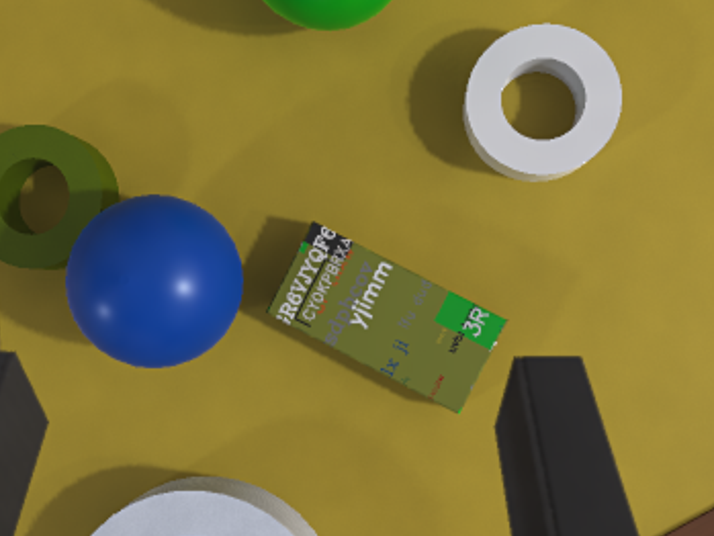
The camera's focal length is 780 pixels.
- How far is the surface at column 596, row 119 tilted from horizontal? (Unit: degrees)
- 1°
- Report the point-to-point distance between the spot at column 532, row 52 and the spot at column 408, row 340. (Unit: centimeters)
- 12.2 cm
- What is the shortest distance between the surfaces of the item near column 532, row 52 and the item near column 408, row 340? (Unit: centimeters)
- 5.3 cm
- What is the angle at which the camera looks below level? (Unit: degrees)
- 85°
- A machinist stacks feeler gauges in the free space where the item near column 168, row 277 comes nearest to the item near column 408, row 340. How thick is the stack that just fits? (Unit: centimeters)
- 1.1 cm
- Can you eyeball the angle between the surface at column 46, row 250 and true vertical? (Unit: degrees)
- 90°
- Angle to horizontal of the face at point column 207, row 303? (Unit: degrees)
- 55°
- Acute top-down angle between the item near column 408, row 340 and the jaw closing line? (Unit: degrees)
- 27°
